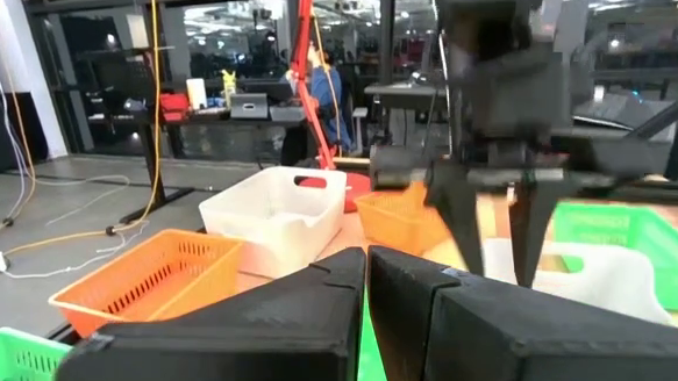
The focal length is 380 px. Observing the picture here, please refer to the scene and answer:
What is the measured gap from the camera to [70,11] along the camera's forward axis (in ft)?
10.778

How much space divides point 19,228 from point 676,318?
3396 millimetres

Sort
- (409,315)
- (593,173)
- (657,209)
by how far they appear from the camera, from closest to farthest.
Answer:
(409,315)
(593,173)
(657,209)

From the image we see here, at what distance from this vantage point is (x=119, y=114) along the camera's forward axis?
216.5 cm

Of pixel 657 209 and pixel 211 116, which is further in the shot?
pixel 211 116

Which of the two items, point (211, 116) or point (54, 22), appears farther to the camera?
point (54, 22)

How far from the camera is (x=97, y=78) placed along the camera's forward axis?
2080 mm

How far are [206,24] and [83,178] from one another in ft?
6.193

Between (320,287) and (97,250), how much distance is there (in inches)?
105.10

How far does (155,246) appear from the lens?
443mm

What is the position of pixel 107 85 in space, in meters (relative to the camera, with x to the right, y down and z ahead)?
(-1.301, -0.591, 2.086)

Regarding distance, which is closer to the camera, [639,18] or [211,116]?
[211,116]

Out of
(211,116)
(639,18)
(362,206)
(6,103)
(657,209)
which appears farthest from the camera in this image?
(6,103)

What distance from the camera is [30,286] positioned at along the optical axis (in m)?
1.911

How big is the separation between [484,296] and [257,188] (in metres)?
0.574

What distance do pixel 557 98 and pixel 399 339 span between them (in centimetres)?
20.6

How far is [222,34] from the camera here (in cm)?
326.3

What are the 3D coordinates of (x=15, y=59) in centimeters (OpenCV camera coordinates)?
(-288.2, -116.6, 328.8)

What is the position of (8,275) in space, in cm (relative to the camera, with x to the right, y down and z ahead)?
(-183.1, 47.4, 201.5)

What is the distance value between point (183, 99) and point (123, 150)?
6.962 ft

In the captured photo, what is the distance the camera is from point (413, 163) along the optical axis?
26.9cm

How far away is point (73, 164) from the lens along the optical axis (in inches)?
156.24

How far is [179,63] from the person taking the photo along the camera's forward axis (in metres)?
3.364
